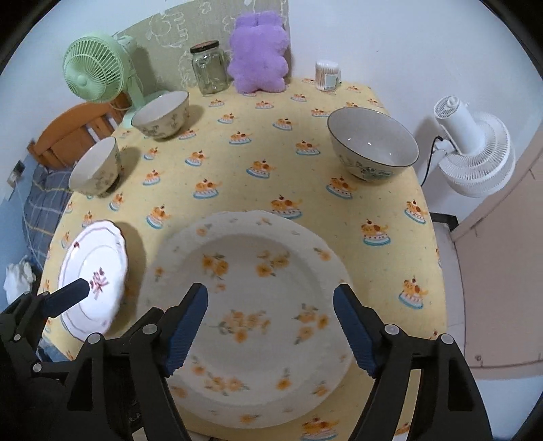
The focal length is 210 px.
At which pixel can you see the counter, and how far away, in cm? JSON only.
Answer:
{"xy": [258, 190], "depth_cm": 27.3}

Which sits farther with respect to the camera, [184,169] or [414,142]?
[184,169]

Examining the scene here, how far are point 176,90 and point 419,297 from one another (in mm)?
760

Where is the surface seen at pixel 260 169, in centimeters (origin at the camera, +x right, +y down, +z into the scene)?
(-1.4, -9.0, 29.1)

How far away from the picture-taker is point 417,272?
0.669 feet

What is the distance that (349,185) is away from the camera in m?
0.267

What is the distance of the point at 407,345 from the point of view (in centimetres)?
5.8

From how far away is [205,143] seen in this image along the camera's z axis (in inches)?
13.11

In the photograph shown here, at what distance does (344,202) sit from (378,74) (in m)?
0.465

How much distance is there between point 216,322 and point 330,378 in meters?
0.118

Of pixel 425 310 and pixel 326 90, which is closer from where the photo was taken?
pixel 425 310

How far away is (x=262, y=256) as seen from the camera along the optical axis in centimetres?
20.5

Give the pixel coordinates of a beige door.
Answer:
[502, 258]

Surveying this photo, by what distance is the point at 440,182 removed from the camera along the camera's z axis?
2.380ft

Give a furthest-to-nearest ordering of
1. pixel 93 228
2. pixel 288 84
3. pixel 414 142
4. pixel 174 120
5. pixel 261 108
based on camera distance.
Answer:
pixel 288 84 → pixel 261 108 → pixel 174 120 → pixel 93 228 → pixel 414 142

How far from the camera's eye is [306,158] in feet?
0.965

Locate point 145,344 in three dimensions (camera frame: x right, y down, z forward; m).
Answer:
(-0.047, 0.042, 0.060)

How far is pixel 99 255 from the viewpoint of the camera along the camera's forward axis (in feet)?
0.785

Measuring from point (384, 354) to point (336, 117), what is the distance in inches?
10.82
